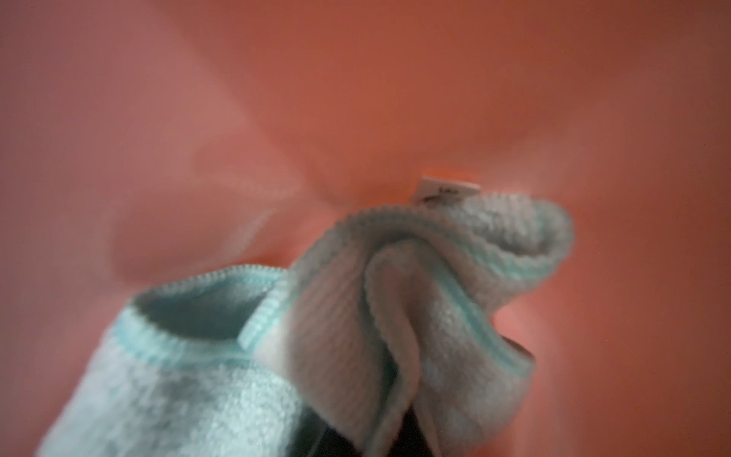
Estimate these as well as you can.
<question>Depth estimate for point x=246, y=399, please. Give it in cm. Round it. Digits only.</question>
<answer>7</answer>
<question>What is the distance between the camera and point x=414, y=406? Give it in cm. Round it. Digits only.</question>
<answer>7</answer>
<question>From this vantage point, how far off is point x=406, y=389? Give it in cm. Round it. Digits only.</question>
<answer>7</answer>
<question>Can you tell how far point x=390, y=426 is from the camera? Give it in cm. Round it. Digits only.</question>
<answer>6</answer>
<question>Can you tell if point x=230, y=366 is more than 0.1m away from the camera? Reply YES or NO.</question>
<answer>NO</answer>
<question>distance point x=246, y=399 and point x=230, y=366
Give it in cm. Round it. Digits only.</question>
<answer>1</answer>
